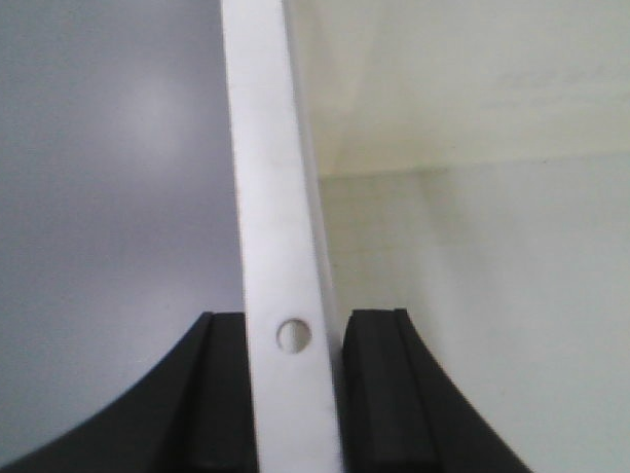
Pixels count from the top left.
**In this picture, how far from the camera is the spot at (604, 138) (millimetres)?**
About 339 mm

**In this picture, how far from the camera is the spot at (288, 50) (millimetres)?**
About 112 mm

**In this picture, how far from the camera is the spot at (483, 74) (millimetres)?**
About 251 mm

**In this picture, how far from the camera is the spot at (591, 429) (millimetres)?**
About 302 mm

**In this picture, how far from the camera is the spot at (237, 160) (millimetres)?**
About 104 mm

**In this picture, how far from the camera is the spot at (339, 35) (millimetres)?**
About 214 mm

